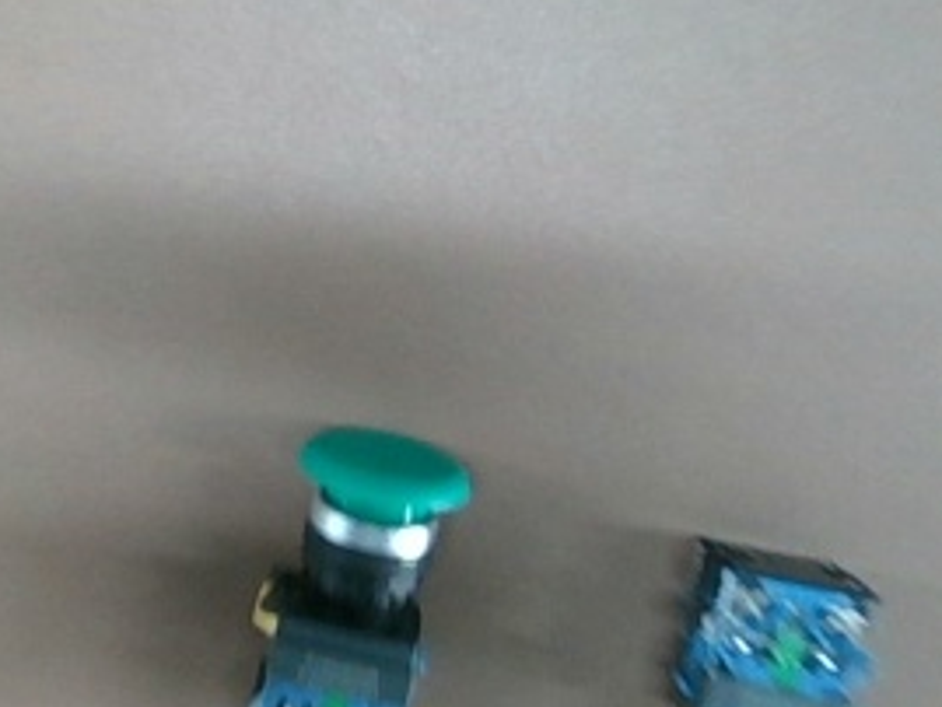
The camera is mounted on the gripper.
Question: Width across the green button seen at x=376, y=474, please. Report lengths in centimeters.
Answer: The green button seen at x=376, y=474: about 3.5 centimeters.

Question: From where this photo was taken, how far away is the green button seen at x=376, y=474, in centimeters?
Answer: Maybe 29.3 centimeters.

